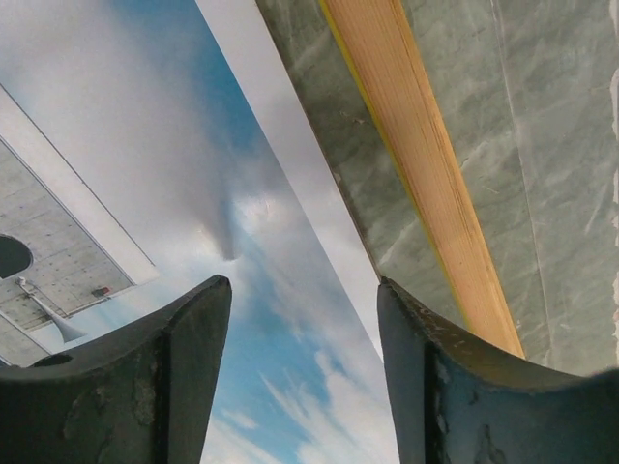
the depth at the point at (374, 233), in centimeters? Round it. Around 17 centimeters
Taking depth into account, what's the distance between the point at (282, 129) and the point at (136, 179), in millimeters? Around 51 millimeters
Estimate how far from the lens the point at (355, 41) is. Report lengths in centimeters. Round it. Around 12 centimeters
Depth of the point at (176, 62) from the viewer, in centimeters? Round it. Around 12 centimeters
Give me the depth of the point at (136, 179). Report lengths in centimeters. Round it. Around 14 centimeters
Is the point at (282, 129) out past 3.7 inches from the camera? Yep
